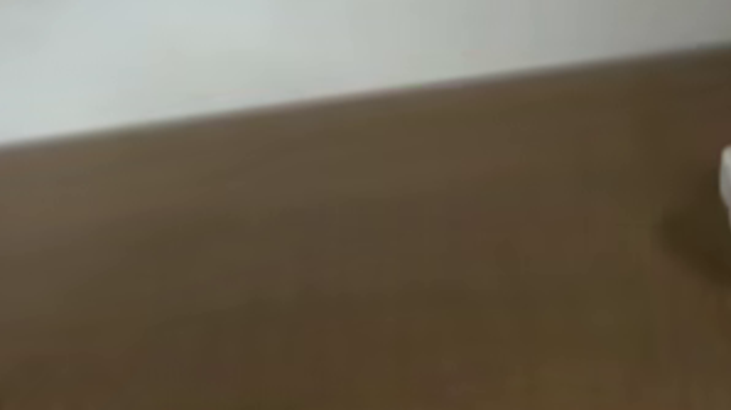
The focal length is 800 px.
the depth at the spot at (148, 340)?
16.4 inches
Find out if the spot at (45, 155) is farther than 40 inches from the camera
no
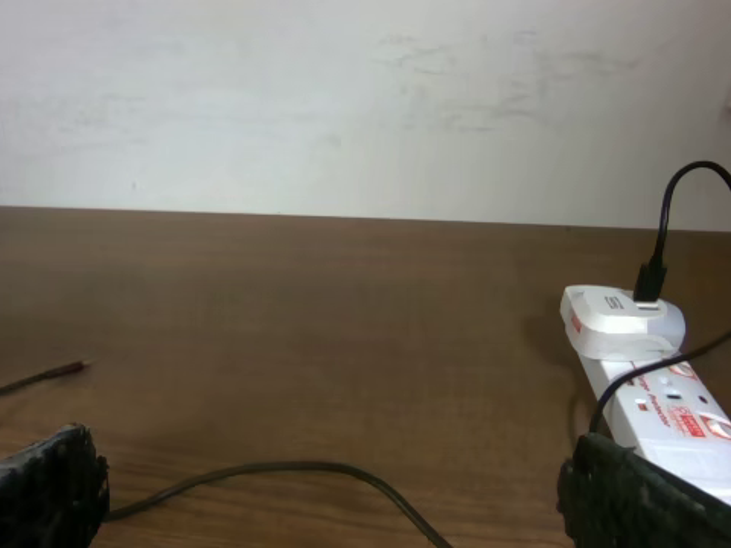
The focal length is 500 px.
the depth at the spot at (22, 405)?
13.0 inches
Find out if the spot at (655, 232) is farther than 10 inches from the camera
yes
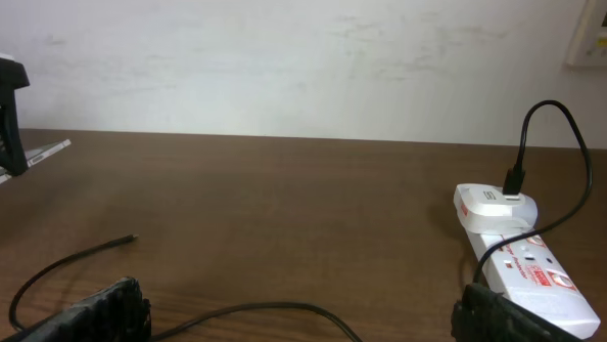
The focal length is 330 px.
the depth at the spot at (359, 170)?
20.5 inches
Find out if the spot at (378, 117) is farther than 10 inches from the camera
yes
